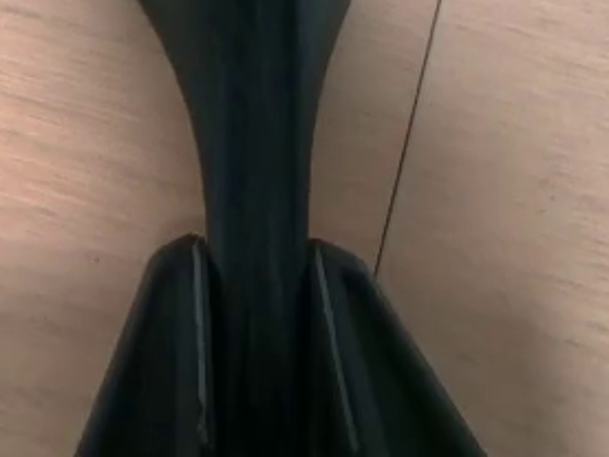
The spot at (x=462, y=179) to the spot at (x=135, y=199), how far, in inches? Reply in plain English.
The actual distance between the spot at (x=462, y=179) and the spot at (x=135, y=199) is close to 2.7 in.
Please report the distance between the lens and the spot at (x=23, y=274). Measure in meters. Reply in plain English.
Measured from the camera, the spot at (x=23, y=274) is 0.135 m away.
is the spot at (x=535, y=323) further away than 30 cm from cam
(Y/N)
N
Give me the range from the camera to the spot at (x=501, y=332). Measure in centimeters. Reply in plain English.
The spot at (x=501, y=332) is at a depth of 14.9 cm.
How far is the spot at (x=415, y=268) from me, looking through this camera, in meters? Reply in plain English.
Measured from the camera, the spot at (x=415, y=268) is 0.151 m away.
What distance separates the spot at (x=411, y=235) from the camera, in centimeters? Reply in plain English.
The distance from the camera to the spot at (x=411, y=235) is 15.3 cm.
